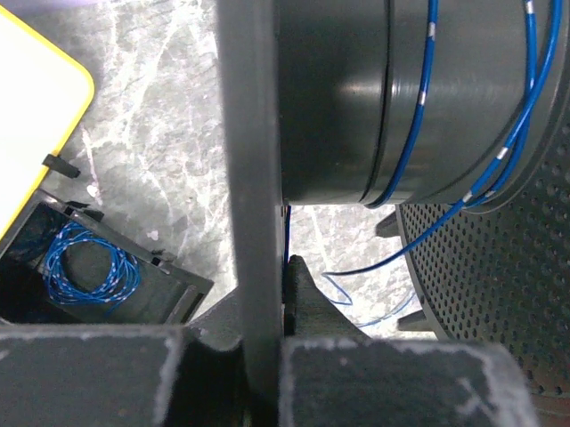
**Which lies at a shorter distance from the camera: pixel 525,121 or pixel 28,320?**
pixel 525,121

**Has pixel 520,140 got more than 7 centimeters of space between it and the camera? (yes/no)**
yes

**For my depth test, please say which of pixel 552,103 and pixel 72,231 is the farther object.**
pixel 72,231

